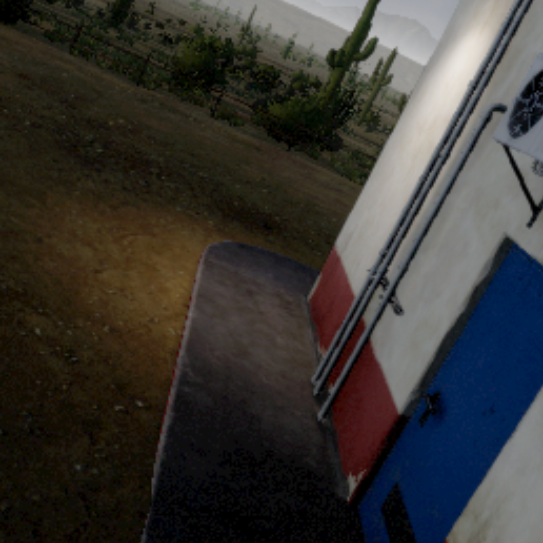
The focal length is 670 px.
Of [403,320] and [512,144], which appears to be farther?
[403,320]

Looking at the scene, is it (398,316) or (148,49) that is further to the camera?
(148,49)

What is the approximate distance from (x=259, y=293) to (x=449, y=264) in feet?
10.6

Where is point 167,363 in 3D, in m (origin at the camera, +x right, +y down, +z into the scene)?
(-0.92, 0.76, 5.87)

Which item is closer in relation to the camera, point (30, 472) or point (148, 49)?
point (30, 472)

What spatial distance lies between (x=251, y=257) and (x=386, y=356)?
3.74 meters

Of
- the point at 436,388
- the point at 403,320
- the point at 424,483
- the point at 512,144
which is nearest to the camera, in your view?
the point at 512,144

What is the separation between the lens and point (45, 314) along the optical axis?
543 cm

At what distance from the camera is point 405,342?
5.37 meters

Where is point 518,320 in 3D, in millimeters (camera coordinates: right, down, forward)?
(1339, 235, 4197)

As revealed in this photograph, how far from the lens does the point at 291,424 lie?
19.1ft

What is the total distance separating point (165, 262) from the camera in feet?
25.4

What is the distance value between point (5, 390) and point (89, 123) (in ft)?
26.9

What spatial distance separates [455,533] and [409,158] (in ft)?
13.0

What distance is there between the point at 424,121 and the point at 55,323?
4.12m

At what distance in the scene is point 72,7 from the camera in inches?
1491

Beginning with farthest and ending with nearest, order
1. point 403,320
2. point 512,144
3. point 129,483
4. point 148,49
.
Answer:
point 148,49
point 403,320
point 129,483
point 512,144

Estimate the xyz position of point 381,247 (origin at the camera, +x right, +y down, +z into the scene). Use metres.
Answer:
(0.99, -0.27, 6.70)

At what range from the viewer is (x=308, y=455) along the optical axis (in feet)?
18.2

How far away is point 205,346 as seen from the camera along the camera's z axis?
20.6ft

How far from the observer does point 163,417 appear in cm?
516

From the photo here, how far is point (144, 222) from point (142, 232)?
37 centimetres

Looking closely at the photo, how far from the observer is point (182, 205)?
9.83 meters
